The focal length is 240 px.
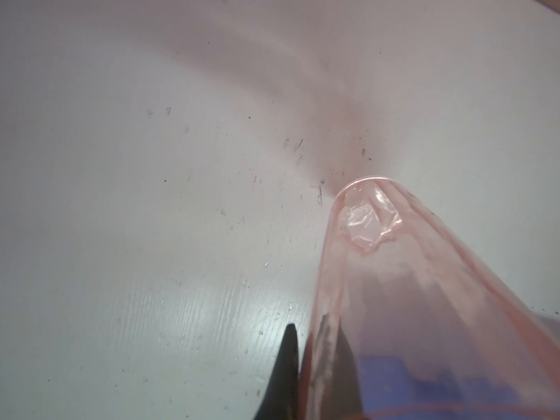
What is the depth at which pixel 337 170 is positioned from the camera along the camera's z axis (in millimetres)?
205

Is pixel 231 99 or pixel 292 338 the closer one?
pixel 292 338

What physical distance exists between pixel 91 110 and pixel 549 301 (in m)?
0.48

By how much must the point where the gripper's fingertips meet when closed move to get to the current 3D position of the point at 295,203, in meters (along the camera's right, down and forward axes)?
(0.009, -0.055, 0.113)

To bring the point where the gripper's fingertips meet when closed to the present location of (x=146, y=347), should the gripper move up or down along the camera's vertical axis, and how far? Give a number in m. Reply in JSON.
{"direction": "down", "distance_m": 0.067}

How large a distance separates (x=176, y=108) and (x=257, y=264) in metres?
0.14

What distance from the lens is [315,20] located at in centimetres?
18.2

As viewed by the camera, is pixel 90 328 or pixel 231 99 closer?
pixel 231 99

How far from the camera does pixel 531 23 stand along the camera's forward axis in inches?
7.54

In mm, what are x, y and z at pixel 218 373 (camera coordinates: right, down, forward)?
(-59, 149, 236)

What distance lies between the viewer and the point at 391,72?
0.19 metres

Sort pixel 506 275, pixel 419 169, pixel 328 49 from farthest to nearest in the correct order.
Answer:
1. pixel 506 275
2. pixel 419 169
3. pixel 328 49

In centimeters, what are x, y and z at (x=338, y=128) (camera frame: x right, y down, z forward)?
(5.1, -6.5, 19.8)

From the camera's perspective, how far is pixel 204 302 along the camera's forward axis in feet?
0.72

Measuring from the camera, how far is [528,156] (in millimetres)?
214

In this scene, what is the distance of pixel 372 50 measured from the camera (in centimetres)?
18.8

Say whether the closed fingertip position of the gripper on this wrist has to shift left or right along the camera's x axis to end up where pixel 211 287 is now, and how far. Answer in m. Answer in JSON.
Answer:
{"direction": "left", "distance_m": 0.067}

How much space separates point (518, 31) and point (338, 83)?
171mm

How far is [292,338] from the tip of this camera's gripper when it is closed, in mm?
2

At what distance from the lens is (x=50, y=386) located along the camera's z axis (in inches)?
8.91

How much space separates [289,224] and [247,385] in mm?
159

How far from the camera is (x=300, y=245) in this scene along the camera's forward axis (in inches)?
8.51

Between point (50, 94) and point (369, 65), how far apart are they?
24.4cm

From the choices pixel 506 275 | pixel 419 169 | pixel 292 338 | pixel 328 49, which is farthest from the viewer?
pixel 506 275

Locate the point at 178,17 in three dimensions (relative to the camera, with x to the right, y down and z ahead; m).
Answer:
(-0.074, -0.133, 0.177)

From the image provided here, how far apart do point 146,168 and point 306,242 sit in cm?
14.5

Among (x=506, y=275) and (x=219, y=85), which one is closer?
(x=219, y=85)
